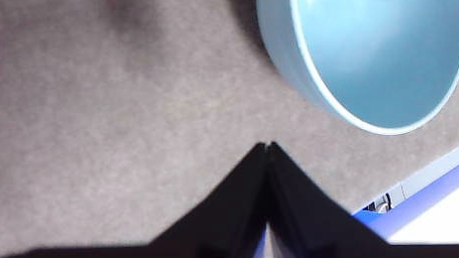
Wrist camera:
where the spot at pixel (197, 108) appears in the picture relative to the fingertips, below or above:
above
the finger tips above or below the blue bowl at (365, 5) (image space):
below
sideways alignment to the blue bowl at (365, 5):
right: 56 mm
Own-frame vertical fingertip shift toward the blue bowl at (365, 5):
up
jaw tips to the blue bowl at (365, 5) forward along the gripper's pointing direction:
151 mm
